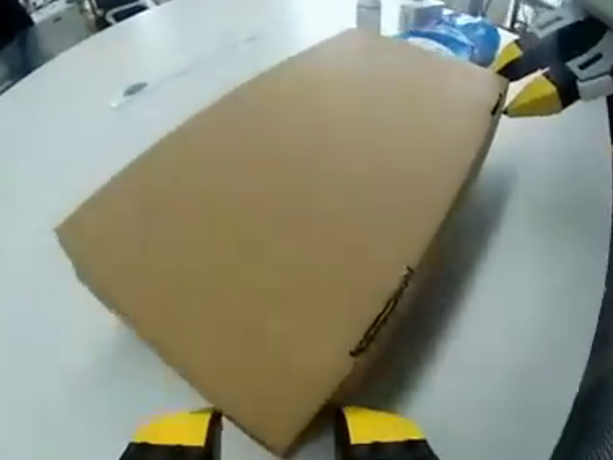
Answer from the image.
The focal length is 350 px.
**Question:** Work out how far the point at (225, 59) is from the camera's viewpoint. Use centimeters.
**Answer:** 46.1 centimeters

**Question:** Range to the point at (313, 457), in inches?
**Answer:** 6.1 inches

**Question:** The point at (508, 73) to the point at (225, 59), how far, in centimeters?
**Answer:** 38.9 centimeters

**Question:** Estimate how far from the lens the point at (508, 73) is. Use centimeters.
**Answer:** 23.1 centimeters

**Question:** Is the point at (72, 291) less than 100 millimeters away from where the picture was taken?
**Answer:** no

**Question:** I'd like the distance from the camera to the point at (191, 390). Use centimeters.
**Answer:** 17.8 centimeters

